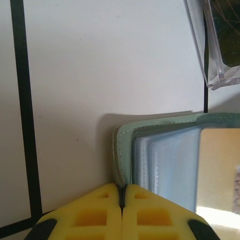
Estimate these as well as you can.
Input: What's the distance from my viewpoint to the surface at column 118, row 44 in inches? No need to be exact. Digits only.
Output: 4
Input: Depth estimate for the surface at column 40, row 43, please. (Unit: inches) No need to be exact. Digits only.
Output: 3
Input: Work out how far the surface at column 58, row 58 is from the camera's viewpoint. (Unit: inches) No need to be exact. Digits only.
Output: 3
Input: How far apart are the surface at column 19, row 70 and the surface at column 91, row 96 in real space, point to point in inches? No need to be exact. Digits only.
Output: 1
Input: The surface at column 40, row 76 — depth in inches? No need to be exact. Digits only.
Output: 3
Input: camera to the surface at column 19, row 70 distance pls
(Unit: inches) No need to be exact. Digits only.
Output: 3
